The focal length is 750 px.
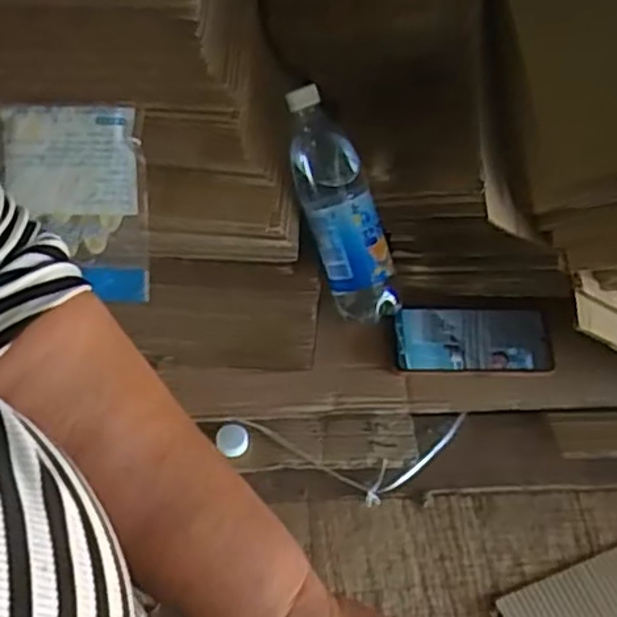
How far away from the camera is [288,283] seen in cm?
72.8

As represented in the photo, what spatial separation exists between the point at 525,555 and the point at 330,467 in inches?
7.90

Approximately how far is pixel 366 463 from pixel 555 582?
0.203 metres

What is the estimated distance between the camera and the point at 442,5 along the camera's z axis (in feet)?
2.344

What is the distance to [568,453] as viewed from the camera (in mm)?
757

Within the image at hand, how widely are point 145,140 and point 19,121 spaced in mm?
111

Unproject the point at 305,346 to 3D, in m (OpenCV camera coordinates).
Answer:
(-0.003, 0.037, 0.729)

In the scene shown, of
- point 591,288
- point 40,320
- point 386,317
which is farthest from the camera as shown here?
point 386,317

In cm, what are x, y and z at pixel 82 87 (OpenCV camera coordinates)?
(-20.0, -19.5, 64.9)

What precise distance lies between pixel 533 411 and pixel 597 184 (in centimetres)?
27.3

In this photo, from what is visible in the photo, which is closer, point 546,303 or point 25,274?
point 25,274

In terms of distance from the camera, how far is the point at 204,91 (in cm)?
63.4

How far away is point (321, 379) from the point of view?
73.0cm

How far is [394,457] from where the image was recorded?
743 millimetres

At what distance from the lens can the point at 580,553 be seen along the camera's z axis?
724mm

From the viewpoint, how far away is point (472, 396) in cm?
74.2

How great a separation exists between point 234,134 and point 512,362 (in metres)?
0.352

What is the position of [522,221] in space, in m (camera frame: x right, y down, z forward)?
(0.174, -0.071, 0.608)

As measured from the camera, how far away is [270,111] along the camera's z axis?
27.08 inches

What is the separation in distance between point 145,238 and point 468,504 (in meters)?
0.402

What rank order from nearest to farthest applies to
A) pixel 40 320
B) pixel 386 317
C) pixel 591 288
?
pixel 40 320 < pixel 591 288 < pixel 386 317

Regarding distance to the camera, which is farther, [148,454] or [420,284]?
[420,284]

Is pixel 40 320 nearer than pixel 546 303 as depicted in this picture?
Yes
